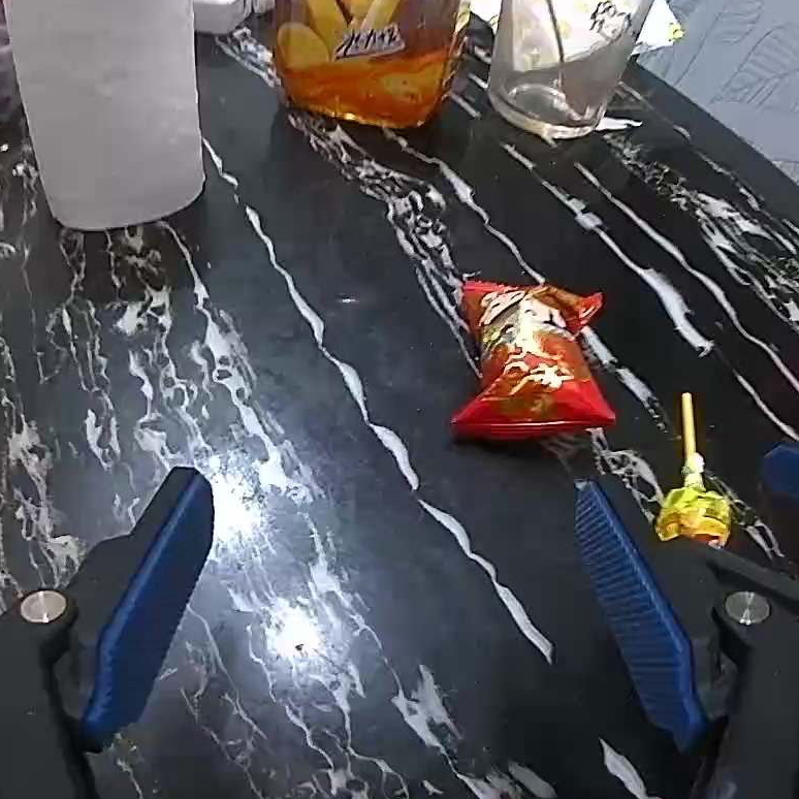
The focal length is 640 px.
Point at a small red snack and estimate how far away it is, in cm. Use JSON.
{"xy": [538, 387], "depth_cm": 19.7}
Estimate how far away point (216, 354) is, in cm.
22.3
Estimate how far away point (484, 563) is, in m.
0.186
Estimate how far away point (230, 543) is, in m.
0.179
